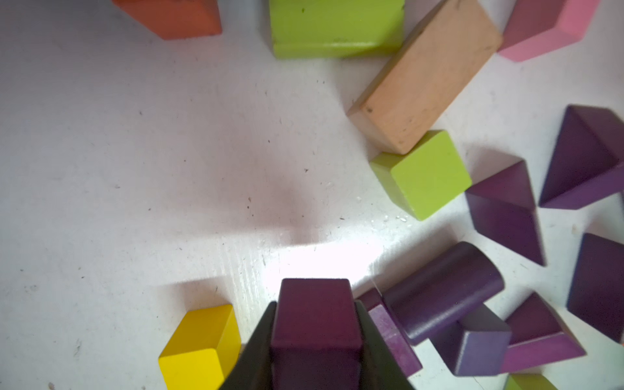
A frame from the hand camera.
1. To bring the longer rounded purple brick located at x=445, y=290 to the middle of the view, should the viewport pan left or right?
Right
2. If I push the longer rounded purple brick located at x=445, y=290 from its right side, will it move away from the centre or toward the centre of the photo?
Toward the centre
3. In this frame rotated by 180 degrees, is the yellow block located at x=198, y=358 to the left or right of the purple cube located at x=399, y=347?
Right
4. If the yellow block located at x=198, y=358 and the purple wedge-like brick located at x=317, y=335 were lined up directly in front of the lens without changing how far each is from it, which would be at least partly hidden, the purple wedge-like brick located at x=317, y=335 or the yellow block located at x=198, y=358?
The yellow block
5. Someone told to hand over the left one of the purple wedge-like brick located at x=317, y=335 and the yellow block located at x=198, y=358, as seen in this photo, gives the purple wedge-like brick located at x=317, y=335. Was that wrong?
Yes
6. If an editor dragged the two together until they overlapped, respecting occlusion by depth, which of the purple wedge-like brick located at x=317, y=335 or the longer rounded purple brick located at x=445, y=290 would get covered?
The longer rounded purple brick
